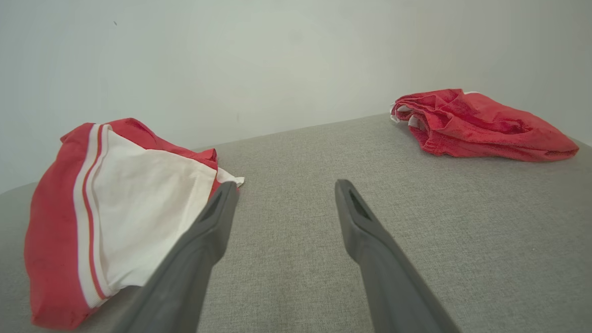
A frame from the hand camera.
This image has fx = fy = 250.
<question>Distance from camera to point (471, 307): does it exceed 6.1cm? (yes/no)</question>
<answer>Yes</answer>
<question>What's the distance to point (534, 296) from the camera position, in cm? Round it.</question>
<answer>15cm.</answer>
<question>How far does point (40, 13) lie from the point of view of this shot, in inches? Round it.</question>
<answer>Somewhere near 19in.</answer>
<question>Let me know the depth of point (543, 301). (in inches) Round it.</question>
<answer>That's 6in.</answer>
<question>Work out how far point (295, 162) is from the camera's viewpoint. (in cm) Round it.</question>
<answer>It's roughly 33cm from the lens.</answer>
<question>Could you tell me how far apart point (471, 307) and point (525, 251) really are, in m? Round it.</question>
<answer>I'd say 0.07m.</answer>
